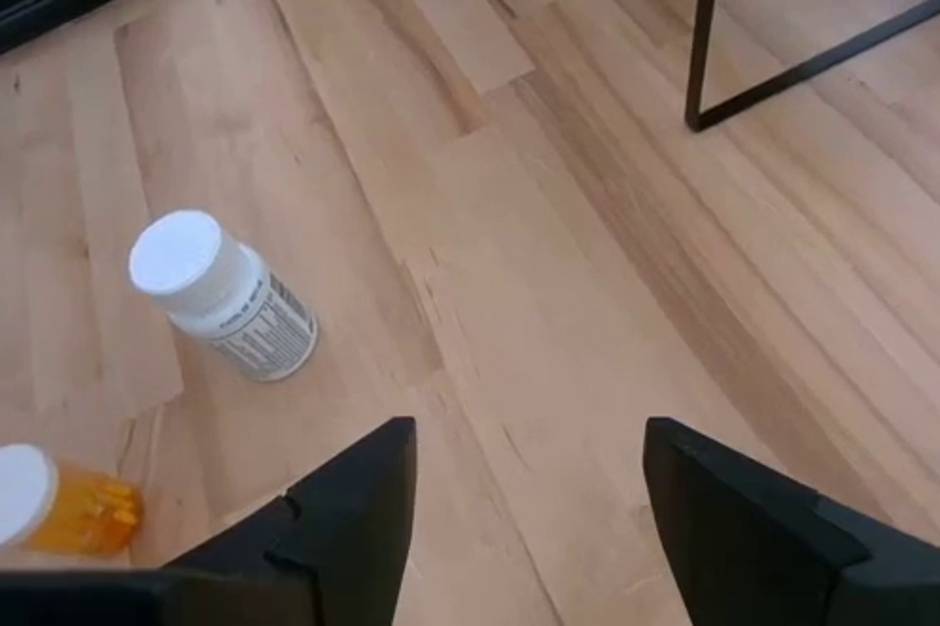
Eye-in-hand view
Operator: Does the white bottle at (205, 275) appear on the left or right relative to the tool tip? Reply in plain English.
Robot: In this image, the white bottle at (205, 275) sits on the gripper's left.
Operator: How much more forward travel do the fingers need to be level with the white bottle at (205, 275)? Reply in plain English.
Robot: Looking down the gripper's axis, the fingertips are behind the white bottle at (205, 275) by 15.5 cm.
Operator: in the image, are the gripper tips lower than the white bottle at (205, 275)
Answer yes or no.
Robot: Yes.
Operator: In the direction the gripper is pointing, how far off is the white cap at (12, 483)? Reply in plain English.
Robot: Only counting the approach direction, the white cap at (12, 483) is forward of the fingertip plane by 12.8 cm.
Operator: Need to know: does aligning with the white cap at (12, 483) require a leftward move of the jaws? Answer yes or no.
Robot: Yes.
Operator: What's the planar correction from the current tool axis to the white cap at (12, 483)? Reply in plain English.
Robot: Aligning the claw with the white cap at (12, 483) in gripper coordinates takes 21.2 cm left and 9.7 cm down.
